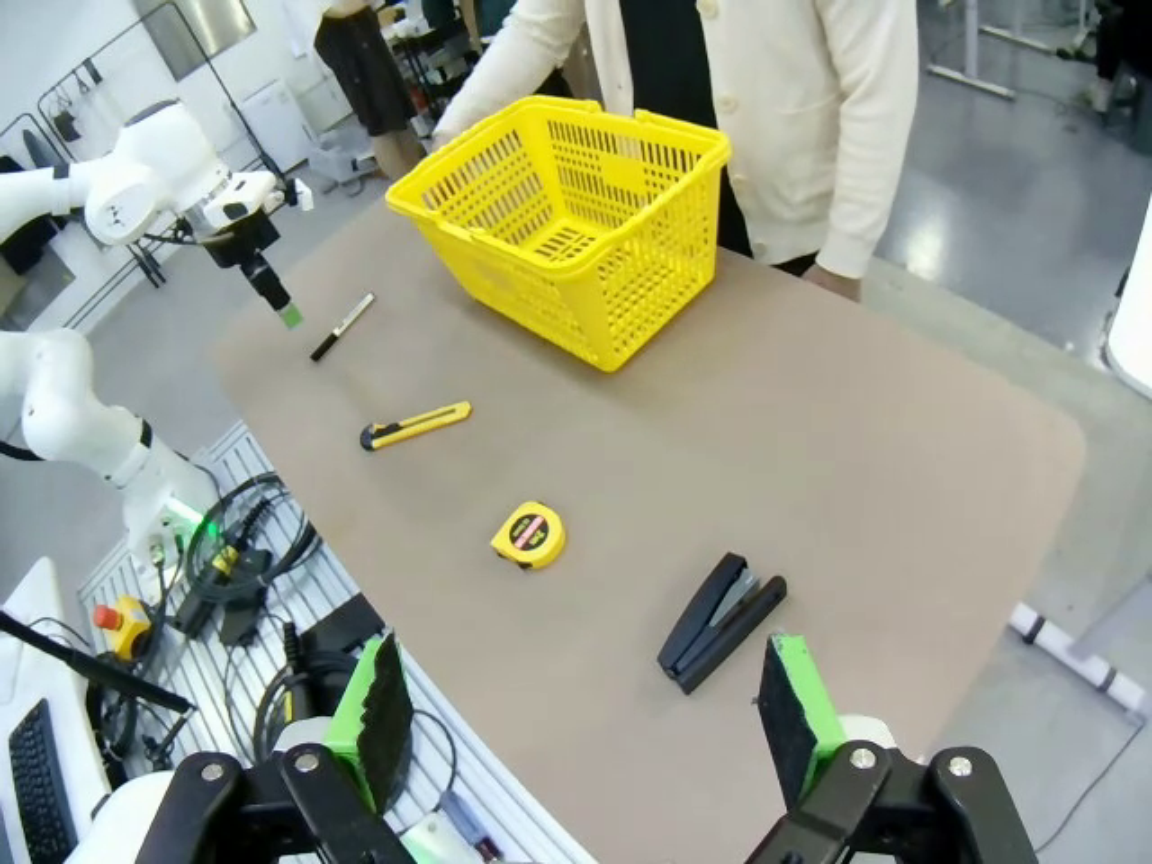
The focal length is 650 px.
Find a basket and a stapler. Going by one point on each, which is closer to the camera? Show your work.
Basket: pixel (569, 215), depth ~ 89.4 cm
Stapler: pixel (729, 603), depth ~ 51.1 cm
Depths: 51.1 < 89.4
Closer to the camera: stapler
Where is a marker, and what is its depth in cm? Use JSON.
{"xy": [369, 297], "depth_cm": 94.5}
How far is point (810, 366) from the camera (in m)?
0.650
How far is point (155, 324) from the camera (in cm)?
325.3
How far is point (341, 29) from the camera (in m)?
1.830
